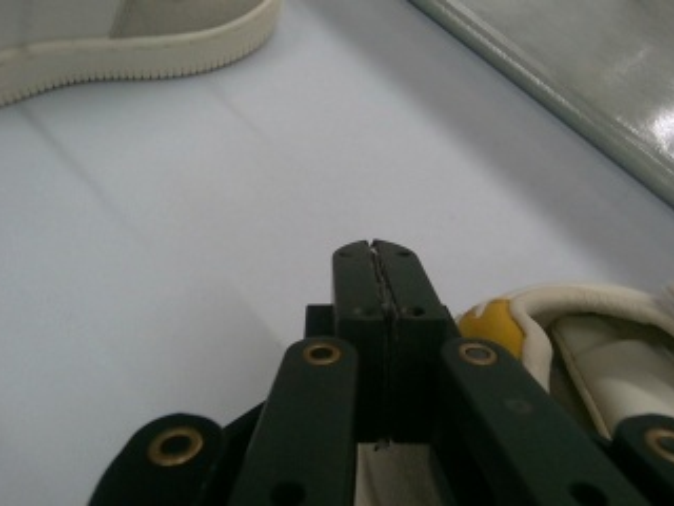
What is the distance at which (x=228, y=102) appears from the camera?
0.183 meters

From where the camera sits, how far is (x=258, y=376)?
0.132 metres

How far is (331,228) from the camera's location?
163 millimetres

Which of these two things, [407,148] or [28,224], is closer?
[28,224]

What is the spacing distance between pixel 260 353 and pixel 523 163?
141mm

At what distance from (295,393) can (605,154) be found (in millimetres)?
212

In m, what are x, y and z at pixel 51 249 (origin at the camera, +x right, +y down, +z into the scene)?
(-0.087, -0.001, 0.138)

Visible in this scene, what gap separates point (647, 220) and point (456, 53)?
0.119 m

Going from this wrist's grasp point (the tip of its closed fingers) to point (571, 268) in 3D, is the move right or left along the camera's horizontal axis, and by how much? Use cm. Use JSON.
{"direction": "right", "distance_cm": 8.3}

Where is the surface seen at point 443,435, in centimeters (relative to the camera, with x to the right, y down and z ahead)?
(1.6, 2.8, 7.0)

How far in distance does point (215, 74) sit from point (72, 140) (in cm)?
6.3

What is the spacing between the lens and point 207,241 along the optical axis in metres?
0.150

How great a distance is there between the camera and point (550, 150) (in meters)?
0.209

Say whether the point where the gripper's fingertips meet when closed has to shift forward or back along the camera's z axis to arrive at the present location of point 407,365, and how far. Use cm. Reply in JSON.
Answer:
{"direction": "back", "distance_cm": 3.8}

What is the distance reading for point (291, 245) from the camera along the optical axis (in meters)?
0.156

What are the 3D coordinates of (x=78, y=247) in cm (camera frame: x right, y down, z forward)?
(-8.0, -0.2, 14.0)

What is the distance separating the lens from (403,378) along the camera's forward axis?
0.075 meters

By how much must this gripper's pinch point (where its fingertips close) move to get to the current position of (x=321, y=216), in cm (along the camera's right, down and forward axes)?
(-1.3, -2.0, 5.2)

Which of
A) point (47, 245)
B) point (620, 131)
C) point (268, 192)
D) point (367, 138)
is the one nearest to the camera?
point (47, 245)

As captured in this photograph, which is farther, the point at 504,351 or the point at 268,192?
the point at 268,192

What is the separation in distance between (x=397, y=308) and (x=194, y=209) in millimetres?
100

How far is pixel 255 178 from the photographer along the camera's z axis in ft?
0.548

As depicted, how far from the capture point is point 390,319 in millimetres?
79

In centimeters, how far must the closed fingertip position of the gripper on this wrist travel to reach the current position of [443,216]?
7.5

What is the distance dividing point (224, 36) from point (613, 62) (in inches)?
8.41

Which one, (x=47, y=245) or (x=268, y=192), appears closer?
(x=47, y=245)

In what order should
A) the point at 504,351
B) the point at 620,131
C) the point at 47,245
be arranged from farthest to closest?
the point at 620,131 → the point at 47,245 → the point at 504,351
